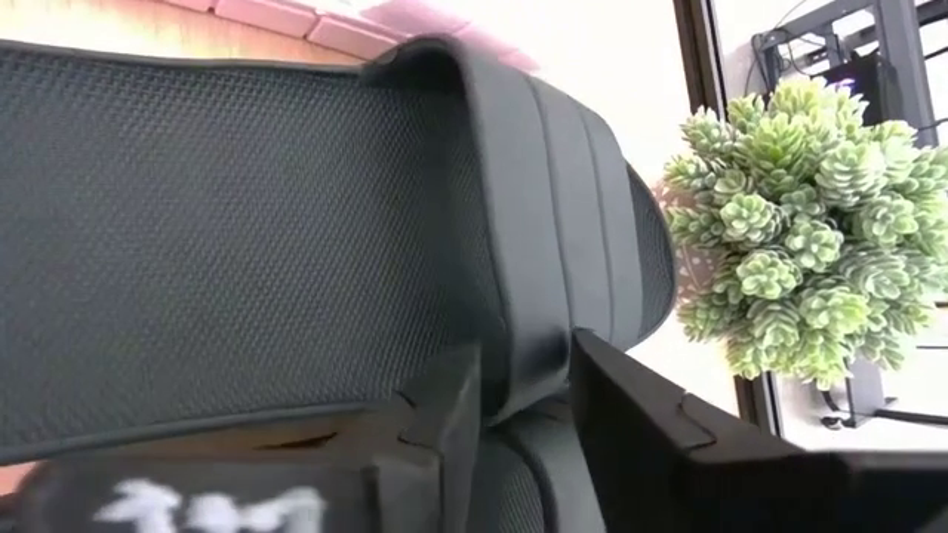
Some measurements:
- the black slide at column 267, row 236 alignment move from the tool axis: left by 5.6 cm / up by 2.6 cm
